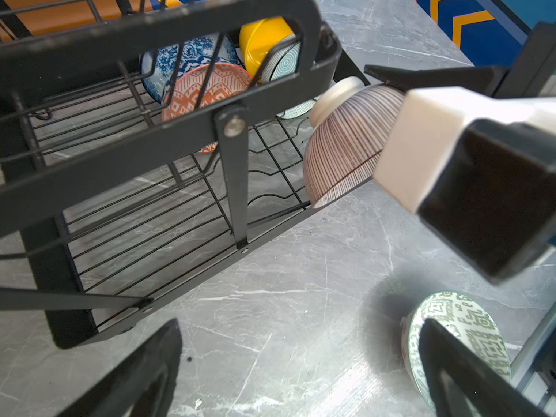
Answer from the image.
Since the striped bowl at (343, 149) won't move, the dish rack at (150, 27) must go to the right in the image to meet it.
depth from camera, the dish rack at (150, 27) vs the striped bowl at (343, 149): closer
